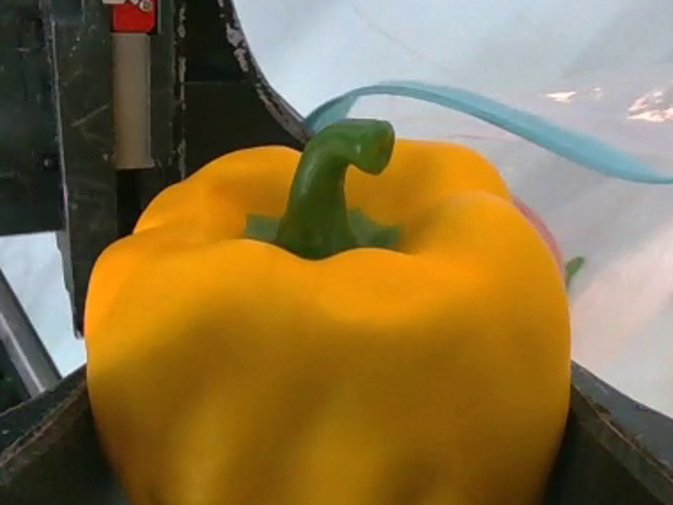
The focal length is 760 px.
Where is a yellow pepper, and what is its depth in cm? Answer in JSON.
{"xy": [323, 300], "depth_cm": 9.8}
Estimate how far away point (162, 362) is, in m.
0.10
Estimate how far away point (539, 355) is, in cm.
10.4
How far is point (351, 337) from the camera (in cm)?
9.6
